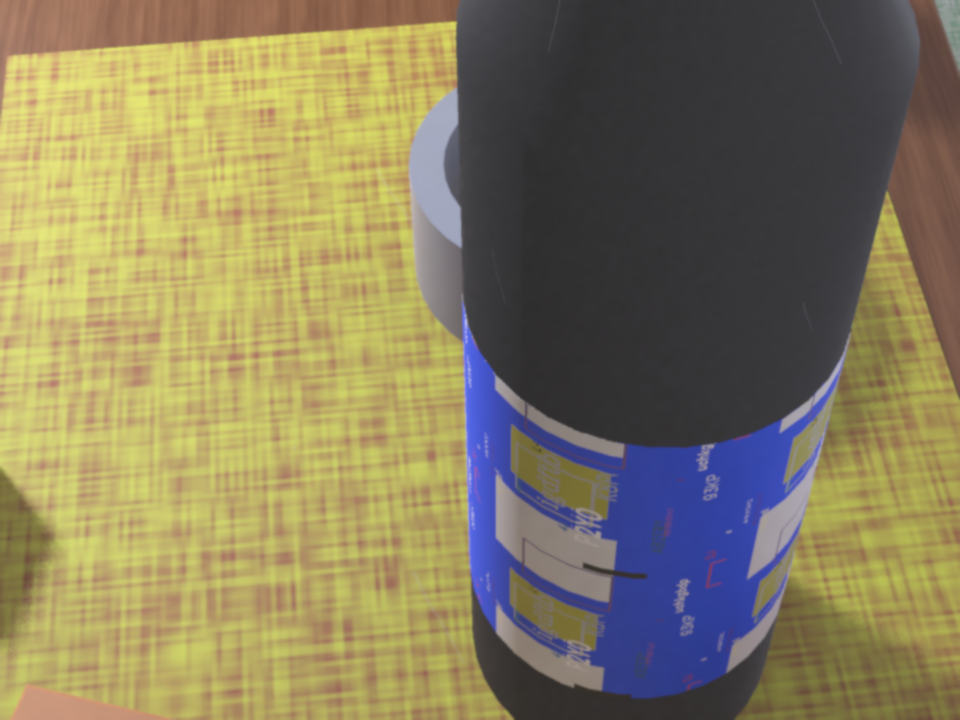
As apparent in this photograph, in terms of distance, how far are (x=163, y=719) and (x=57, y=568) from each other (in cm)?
9.4

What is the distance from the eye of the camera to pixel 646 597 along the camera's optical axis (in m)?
0.41

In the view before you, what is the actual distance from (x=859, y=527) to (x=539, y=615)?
0.14 m

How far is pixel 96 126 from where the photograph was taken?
2.103 feet

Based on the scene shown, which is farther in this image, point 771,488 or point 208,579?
point 208,579

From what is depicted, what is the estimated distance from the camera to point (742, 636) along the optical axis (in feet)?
1.45

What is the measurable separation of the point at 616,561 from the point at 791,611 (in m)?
0.13

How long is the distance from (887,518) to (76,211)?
11.90 inches

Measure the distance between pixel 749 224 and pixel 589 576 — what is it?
0.13 meters

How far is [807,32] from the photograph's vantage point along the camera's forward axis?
29.1 cm

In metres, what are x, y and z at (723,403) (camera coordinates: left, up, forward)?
(-0.050, -0.009, 0.349)

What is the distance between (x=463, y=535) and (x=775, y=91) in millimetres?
263

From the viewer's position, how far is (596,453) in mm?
366

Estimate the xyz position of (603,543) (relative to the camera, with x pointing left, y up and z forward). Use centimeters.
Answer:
(-2.8, -4.2, 39.2)

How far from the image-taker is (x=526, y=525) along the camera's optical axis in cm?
40.5

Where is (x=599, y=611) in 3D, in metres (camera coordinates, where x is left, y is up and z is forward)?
(-0.029, -0.061, 0.417)

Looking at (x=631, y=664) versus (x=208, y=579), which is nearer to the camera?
(x=631, y=664)

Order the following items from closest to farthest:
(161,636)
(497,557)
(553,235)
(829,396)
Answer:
1. (553,235)
2. (829,396)
3. (497,557)
4. (161,636)

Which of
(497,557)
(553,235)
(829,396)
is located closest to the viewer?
(553,235)

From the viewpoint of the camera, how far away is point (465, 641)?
506 mm

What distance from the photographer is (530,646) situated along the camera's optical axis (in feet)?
1.47

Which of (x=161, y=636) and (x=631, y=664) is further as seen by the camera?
(x=161, y=636)

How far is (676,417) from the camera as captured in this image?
0.35 metres
